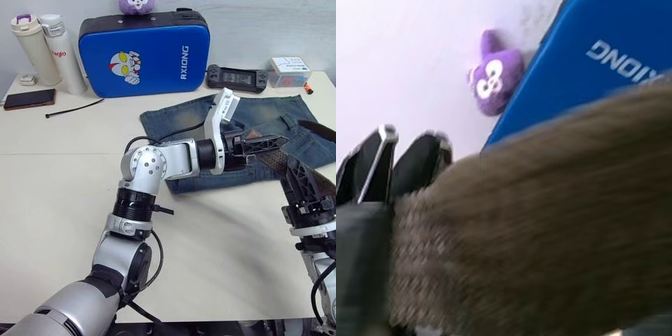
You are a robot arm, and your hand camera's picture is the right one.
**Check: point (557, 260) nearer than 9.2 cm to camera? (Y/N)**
Y

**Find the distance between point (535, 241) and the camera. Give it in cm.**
6.8 cm

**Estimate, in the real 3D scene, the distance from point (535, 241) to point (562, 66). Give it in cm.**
54.8 cm

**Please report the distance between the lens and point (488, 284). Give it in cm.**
7.3 cm

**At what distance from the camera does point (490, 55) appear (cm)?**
73.8 cm

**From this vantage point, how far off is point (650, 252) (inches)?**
2.6 in

